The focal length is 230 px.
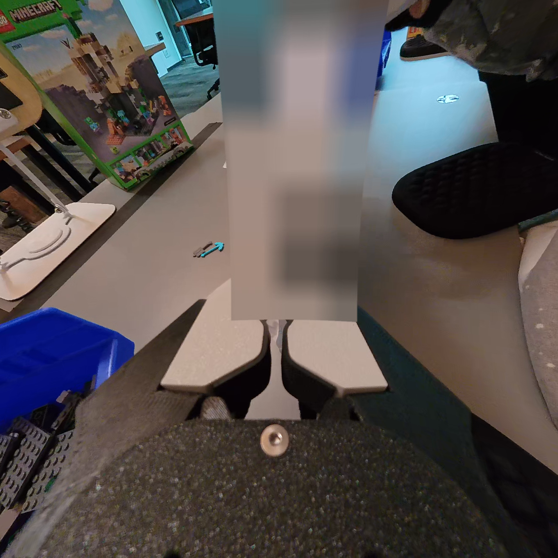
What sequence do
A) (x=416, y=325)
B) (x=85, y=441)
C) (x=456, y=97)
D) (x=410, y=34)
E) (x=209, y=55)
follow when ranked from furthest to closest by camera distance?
(x=209, y=55), (x=410, y=34), (x=456, y=97), (x=416, y=325), (x=85, y=441)

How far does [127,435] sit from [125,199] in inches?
21.38

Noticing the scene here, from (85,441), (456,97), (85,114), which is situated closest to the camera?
(85,441)

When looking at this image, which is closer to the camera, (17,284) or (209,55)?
(17,284)

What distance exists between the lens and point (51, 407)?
22.6cm

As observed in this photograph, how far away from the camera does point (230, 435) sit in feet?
0.163

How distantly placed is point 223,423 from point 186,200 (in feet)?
1.450

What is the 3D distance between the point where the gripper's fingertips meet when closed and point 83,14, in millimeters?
550

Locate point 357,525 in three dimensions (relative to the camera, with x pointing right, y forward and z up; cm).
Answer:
(1.3, 3.9, -4.1)

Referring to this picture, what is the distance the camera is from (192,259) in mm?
329

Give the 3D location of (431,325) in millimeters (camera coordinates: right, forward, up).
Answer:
(138, 211, -42)

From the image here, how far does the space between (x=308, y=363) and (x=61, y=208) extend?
0.599m

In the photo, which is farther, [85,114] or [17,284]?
[85,114]

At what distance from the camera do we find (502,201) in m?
0.252

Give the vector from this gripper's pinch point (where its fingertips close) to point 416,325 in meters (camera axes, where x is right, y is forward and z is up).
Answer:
(0.126, 0.071, -0.052)

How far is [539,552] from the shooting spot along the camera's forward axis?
0.384 ft

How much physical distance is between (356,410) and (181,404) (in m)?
0.044

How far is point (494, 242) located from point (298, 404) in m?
0.261

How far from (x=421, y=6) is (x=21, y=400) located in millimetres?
445

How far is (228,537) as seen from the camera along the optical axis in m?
0.037

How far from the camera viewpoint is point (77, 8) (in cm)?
35.8

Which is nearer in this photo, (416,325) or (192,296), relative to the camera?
(416,325)

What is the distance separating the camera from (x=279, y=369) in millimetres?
215

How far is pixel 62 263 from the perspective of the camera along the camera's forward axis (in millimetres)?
387

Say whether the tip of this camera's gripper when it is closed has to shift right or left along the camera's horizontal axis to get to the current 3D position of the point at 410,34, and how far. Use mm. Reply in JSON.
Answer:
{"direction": "right", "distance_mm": 395}

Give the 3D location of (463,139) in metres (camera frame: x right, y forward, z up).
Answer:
(0.286, 0.364, 0.217)

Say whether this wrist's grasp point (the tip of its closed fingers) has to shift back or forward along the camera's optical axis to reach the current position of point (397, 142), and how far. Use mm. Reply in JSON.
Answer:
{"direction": "forward", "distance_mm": 255}
